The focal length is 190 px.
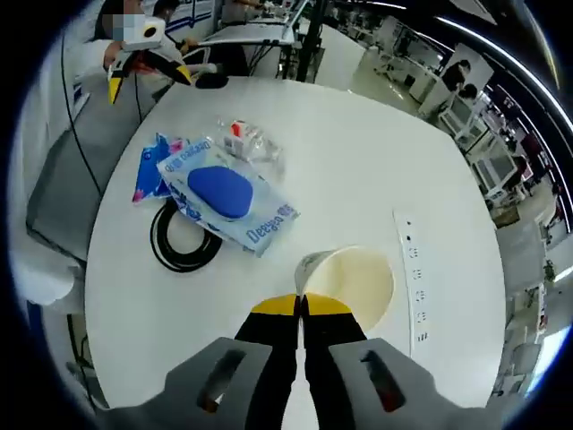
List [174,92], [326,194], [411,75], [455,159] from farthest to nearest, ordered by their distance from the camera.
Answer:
[411,75]
[455,159]
[174,92]
[326,194]

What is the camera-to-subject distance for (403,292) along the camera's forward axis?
0.868 ft

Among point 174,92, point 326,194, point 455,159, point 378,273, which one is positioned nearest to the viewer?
point 378,273

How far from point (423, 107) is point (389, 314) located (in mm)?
3735

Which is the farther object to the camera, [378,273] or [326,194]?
[326,194]

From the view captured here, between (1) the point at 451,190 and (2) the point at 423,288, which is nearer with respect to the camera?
(2) the point at 423,288

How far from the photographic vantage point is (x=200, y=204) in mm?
219

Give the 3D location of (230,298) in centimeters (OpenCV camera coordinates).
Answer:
(-8.5, 11.6, 21.3)

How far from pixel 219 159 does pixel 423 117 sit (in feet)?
11.873

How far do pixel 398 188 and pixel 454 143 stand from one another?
674mm

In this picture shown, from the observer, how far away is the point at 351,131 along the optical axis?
0.428m

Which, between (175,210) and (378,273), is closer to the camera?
(378,273)

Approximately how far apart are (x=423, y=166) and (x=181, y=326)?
2.110 ft

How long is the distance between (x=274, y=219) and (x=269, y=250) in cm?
4.8

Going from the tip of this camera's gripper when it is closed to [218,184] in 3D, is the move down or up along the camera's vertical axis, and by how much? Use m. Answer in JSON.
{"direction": "up", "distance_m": 0.088}

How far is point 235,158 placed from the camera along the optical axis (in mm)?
299

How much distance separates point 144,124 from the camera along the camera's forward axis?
312 mm

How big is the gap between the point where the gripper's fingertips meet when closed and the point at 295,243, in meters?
0.141

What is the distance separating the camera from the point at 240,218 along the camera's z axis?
0.730ft

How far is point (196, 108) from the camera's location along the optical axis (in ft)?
1.185

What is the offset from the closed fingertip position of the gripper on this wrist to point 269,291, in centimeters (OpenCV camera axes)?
(-4.7, 5.3, 10.2)

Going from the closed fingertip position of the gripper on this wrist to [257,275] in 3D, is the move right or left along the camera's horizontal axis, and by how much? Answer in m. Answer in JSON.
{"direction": "left", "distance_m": 0.063}

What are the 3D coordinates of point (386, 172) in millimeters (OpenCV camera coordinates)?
(199, -81, 386)

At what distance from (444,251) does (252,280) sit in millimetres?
402

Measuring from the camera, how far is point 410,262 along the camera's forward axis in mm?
293

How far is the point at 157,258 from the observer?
194mm

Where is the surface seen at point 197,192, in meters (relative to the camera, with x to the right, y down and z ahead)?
(-0.134, -0.022, 0.230)
